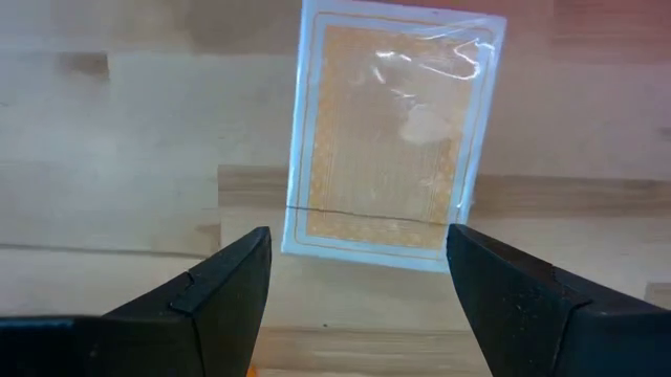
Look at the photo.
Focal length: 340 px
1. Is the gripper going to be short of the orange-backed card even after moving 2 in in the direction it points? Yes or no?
no
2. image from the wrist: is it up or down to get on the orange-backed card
up
